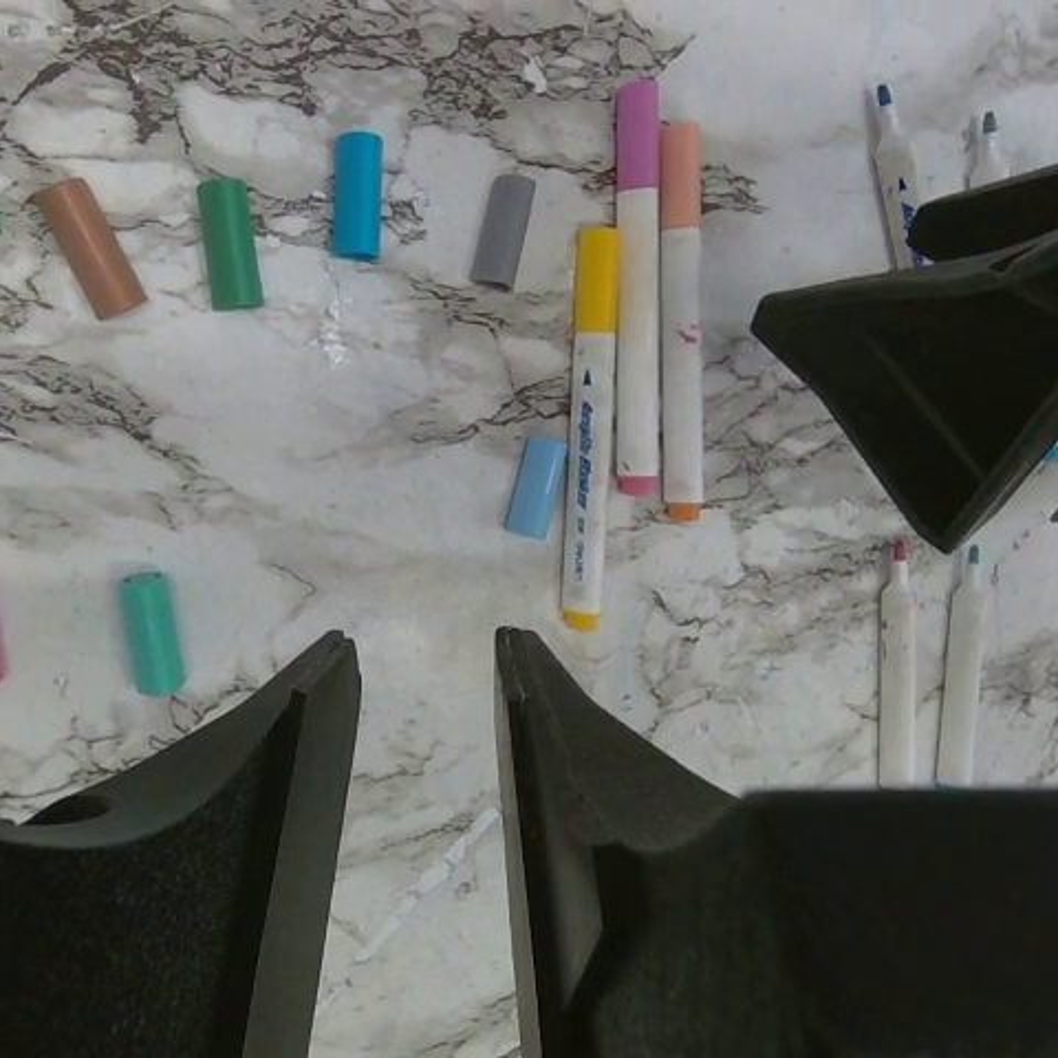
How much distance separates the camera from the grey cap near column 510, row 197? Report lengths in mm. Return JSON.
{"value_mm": 241}

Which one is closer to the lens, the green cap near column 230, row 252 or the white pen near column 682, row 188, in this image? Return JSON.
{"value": "green cap"}

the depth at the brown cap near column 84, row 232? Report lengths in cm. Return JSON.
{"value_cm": 19.5}

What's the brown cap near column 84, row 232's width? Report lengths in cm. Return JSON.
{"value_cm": 1.2}

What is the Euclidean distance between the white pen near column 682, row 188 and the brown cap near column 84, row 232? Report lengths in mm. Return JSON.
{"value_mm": 170}

